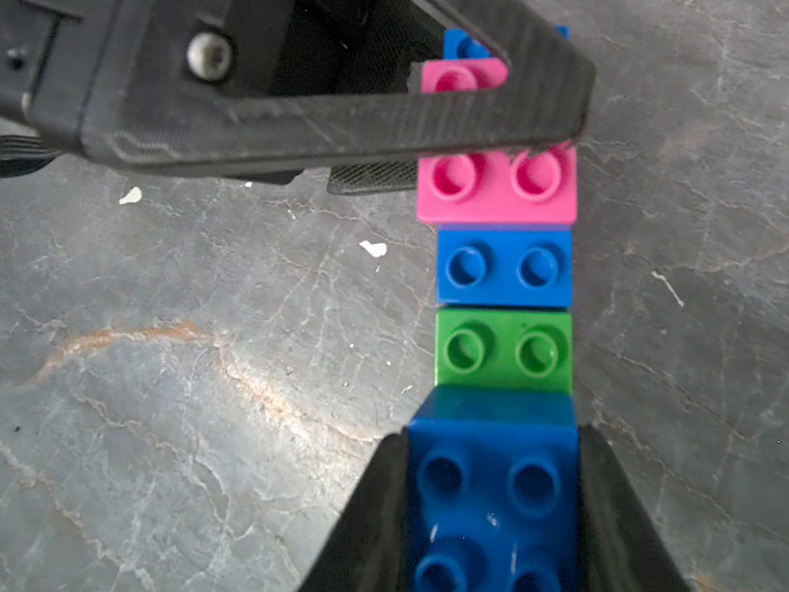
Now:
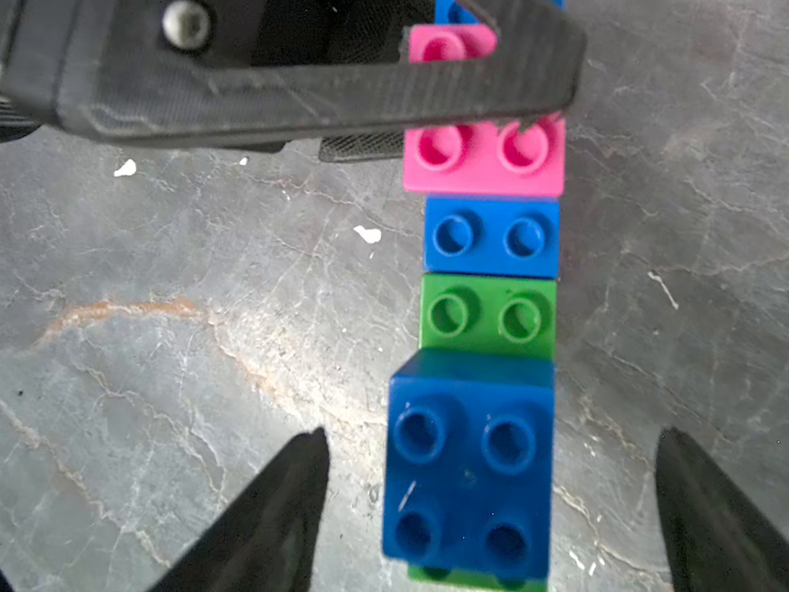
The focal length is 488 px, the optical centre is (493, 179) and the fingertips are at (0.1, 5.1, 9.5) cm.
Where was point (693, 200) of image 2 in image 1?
[691, 200]
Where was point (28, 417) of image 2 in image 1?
[25, 454]
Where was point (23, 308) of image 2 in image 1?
[23, 341]
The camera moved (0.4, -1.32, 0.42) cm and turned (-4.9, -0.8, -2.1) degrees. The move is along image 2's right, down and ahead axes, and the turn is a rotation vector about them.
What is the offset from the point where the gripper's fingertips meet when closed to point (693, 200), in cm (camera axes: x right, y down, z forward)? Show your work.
Same point in image 1: (691, 200)
Lens distortion: small
Without the rotation = (691, 200) rotated by (4.9, 0.8, 2.1) degrees = (699, 166)
Parallax in y = 166 - 200 = -34 px
Pixels from centre = 166 - 179 = -13 px
Depth = (focal length * move down - pixels from centre * move ahead) / parallax = (488 * (-1.32) - (-13) * 0.42) / (-34) = (-644.16 - (-5.46)) / (-34) = -638.7 / (-34) = 18.8 cm
Right of the camera = (x - centre x) * depth / focal length = (693 - 493) * 18.8 / 488 = 7.7 cm
Down from the camera = (y - centre y) * depth / focal length = (200 - 179) * 18.8 / 488 = 0.8 cm
From the fingertips = (right, down, depth) - fingertips = (7.7, 0.8, 18.8) - (0.1, 5.1, 9.5) = (7.6, -4.3, 9.3) cm
Between the fingers? no
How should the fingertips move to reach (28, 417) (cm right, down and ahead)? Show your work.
Same point in image 1: (25, 454)
Lens distortion: small
Without the rotation = (25, 454) rotated by (4.9, 0.8, 2.1) degrees = (48, 382)
Parallax in y = 382 - 417 = -35 px
Pixels from centre = 382 - 179 = 203 px
Depth = (focal length * move down - pixels from centre * move ahead) / parallax = (488 * (-1.32) - 203 * 0.42) / (-35) = (-644.16 - 85.26) / (-35) = -729.42 / (-35) = 20.8 cm
Right of the camera: about -19.9 cm
Down from the camera: about 9.5 cm
From the fingertips = (right, down, depth) - fingertips = (-19.9, 9.5, 20.8) - (0.1, 5.1, 9.5) = (-20.0, 4.4, 11.3) cm
Between the fingers? no
